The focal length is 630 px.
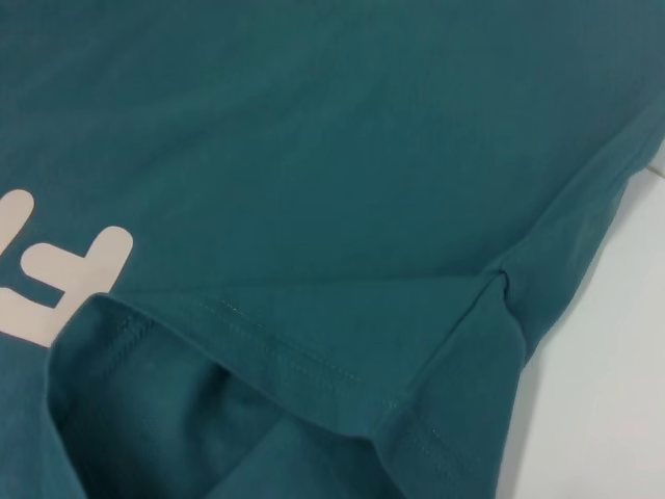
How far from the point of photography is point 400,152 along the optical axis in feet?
0.863

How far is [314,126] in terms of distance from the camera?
0.259 meters

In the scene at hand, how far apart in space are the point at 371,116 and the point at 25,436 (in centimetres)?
17.4

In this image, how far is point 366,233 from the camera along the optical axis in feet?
0.801

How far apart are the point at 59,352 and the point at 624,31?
11.73 inches

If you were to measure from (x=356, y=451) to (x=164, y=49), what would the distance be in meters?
0.175

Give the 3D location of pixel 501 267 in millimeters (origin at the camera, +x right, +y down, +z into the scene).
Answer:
(59, 6, 229)

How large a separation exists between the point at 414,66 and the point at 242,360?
0.508ft

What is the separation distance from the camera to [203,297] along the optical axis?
0.217 metres

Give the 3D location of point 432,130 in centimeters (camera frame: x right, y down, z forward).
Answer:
(4.0, -5.2, 27.1)

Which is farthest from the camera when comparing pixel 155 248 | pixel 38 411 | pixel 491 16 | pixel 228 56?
pixel 491 16

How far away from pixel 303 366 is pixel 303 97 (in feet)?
0.381

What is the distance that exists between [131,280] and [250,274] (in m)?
0.041

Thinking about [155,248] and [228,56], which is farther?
[228,56]

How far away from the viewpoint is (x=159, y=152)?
24.0 centimetres

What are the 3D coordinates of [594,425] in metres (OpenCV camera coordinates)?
(0.094, 0.065, 0.234)

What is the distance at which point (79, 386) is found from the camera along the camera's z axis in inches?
7.78

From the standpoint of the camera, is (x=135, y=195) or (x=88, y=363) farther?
(x=135, y=195)

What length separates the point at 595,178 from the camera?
268 mm

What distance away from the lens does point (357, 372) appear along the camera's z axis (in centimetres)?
21.1

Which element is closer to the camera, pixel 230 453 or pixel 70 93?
pixel 230 453

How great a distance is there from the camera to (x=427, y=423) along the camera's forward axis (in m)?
0.206

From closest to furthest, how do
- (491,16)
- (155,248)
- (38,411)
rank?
(38,411) → (155,248) → (491,16)
